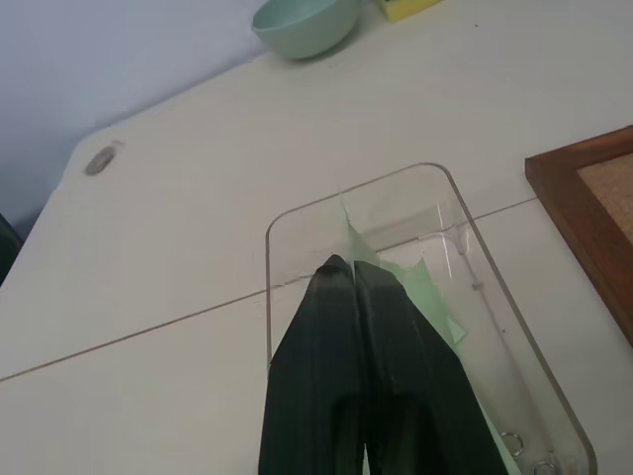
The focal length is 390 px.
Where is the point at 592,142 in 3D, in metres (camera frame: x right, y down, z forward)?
(0.172, -0.060, 0.239)

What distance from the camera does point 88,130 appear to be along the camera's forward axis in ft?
2.094

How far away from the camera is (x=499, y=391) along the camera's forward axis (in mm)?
183

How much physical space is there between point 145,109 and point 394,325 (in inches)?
26.52

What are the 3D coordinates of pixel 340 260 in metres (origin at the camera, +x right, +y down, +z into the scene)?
(0.005, 0.005, 0.094)

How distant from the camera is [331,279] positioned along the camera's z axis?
81 mm

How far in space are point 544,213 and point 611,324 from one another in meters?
0.078

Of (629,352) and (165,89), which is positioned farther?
(165,89)

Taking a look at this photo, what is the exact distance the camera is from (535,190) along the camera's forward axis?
24.1 cm

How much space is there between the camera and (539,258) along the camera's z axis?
0.217m

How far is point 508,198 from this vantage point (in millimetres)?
246

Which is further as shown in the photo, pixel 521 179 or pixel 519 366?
pixel 521 179

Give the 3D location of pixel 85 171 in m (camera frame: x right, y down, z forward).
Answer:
(-0.348, -0.100, 0.566)

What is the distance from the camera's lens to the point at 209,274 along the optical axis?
0.313m

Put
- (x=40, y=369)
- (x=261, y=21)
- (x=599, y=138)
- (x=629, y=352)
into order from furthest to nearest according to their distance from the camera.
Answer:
(x=261, y=21) → (x=40, y=369) → (x=599, y=138) → (x=629, y=352)

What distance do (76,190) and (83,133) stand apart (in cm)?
16.2

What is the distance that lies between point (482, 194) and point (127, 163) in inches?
18.51

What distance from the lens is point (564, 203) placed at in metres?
0.216

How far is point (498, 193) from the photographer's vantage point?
0.821 feet

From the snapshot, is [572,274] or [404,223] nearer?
[572,274]

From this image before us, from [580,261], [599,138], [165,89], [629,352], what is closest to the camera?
[629,352]

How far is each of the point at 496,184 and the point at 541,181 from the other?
0.095 ft

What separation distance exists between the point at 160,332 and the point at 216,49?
0.451 m
